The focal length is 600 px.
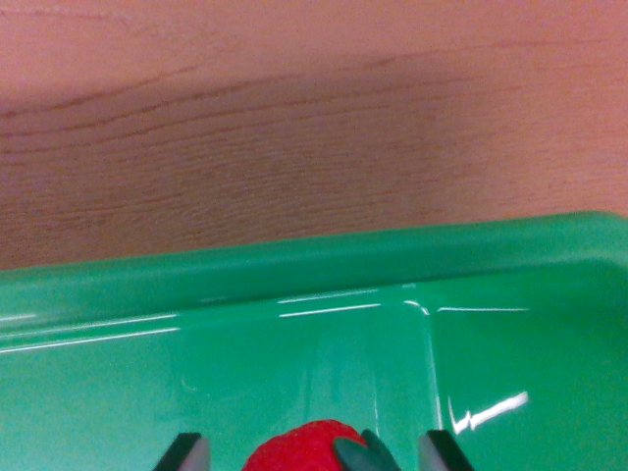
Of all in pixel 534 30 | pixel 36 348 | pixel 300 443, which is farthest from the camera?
pixel 534 30

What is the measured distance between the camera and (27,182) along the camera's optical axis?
25.2 centimetres

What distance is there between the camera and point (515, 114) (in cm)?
27.6

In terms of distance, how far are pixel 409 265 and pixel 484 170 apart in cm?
15.0

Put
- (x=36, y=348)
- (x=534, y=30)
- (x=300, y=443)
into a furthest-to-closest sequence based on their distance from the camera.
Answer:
1. (x=534, y=30)
2. (x=36, y=348)
3. (x=300, y=443)

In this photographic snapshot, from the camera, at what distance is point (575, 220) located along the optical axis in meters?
0.15

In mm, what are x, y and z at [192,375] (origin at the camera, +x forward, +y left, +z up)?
(258, 54, -57)

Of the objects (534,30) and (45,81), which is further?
(534,30)

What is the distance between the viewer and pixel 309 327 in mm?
264

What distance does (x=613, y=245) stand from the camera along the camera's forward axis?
0.481 ft

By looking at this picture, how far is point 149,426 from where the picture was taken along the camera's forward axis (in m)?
0.26

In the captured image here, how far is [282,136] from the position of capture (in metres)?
0.26

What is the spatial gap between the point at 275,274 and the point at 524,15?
0.20 metres

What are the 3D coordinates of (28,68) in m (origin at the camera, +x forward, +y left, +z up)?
(0.251, 0.120, 0.072)

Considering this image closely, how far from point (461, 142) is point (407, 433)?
5.24 inches

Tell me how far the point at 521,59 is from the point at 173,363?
0.21 meters

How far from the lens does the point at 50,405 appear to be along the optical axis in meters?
0.25

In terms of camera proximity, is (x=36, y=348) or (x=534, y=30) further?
(x=534, y=30)

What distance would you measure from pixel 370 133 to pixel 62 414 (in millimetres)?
178

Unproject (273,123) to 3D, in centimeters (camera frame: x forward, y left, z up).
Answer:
(26.4, 2.0, 5.2)

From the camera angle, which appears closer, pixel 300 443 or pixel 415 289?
pixel 300 443

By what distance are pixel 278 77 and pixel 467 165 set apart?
0.09m

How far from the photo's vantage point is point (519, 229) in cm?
14.5
